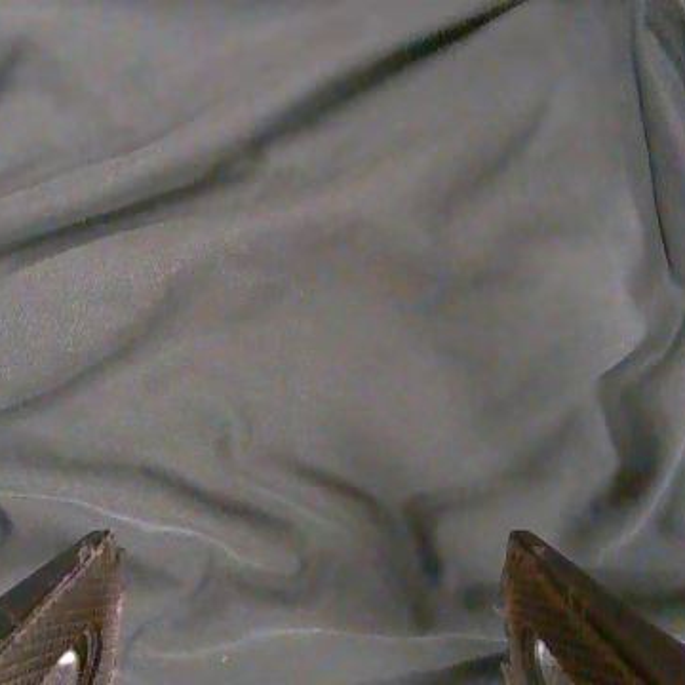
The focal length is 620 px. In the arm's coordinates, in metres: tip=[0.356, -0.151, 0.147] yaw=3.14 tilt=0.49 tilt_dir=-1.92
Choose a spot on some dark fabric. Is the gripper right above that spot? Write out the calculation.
Dark fabric: at (309, 288)
Where the gripper would land: (243, 428)
Gap right in the image ~ 0.026 m
Gap up in the image ~ 0.057 m
Image right, in the arm's axes = (cos(yaw), sin(yaw)) = (cos(3.14), sin(3.14)) = (-1.000, 0.002)
Image up, in the arm's axes = (-sin(yaw), cos(yaw)) = (-0.002, -1.000)
Move = gap right * image right + gap up * image up = 0.026 * (-1.000, 0.002) + 0.057 * (-0.002, -1.000) = (-0.026, -0.057) m
Goal = tip + move = (0.356, -0.151) + (-0.026, -0.057) = (0.330, -0.208) m
Length of the move = sqrt((-0.026)**2 + (-0.057)**2) = 0.063 m
Lined up (within 0.02 m)? 0.063 >= 0.02, so no
